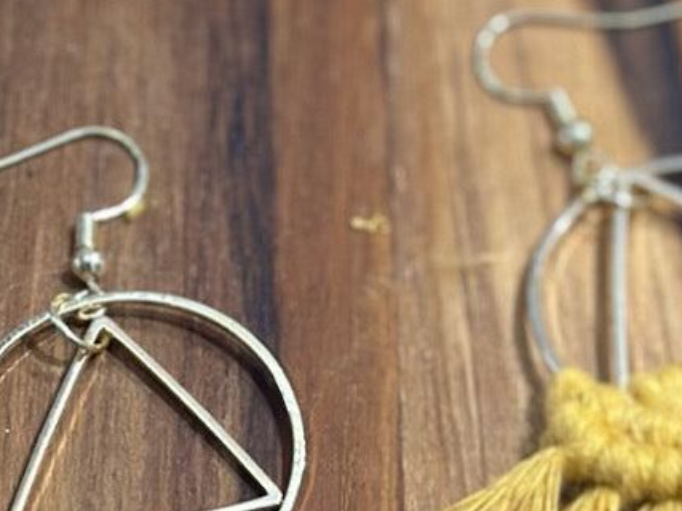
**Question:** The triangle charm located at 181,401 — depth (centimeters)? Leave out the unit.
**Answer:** 33.2

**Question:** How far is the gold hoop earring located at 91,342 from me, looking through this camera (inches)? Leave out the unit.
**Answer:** 13.1

